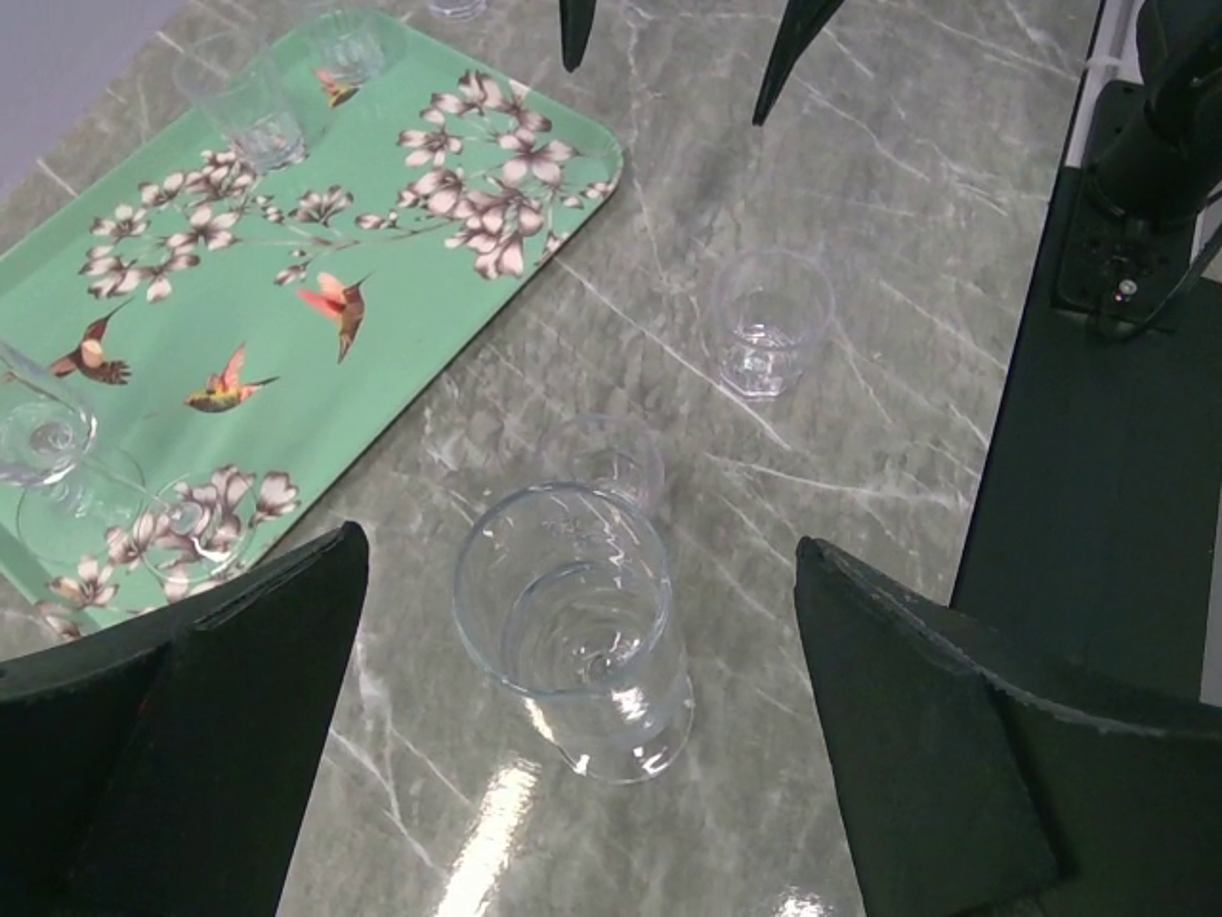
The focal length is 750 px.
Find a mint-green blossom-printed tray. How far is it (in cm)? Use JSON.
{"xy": [443, 180], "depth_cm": 52.1}
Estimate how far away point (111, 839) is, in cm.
7.6
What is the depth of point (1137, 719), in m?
0.063
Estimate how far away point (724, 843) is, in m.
0.349
